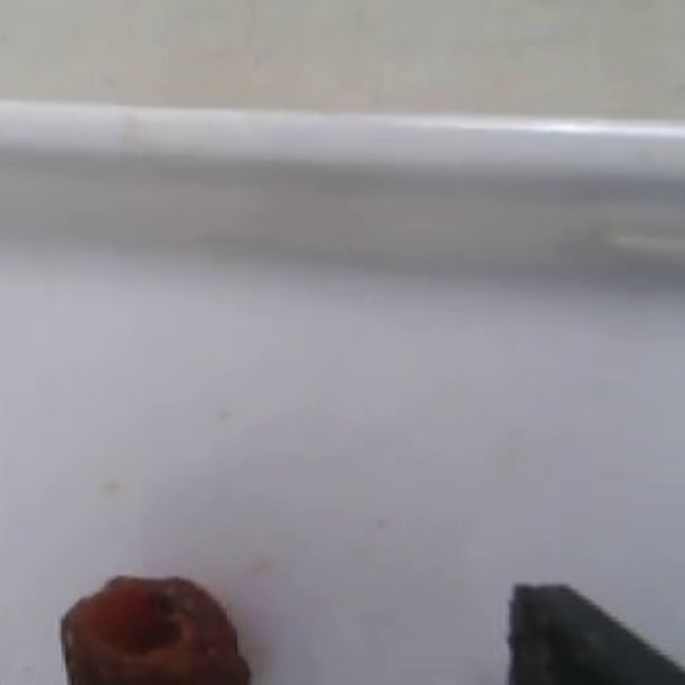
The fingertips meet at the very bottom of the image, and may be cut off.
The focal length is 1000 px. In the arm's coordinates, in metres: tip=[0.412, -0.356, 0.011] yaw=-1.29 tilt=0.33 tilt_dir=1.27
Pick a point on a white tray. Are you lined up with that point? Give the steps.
White tray: at (362, 375)
Where the gripper would land: (293, 591)
Error right in the picture ~ 0.009 m
Error up in the picture ~ 0.032 m
Picture right, in the arm's axes = (cos(yaw), sin(yaw)) = (cos(-1.29), sin(-1.29)) = (0.277, -0.961)
Picture up, in the arm's axes = (-sin(yaw), cos(yaw)) = (0.961, 0.277)
Move = error right * picture right + error up * picture up = 0.009 * (0.277, -0.961) + 0.032 * (0.961, 0.277) = (0.033, 0.000) m
New position = tip + move = (0.412, -0.356) + (0.033, 0.000) = (0.445, -0.356) m
Distance to move = sqrt(0.033**2 + 0.000**2) = 0.033 m
Lined up (within 0.02 m)? 0.033 >= 0.02, so no
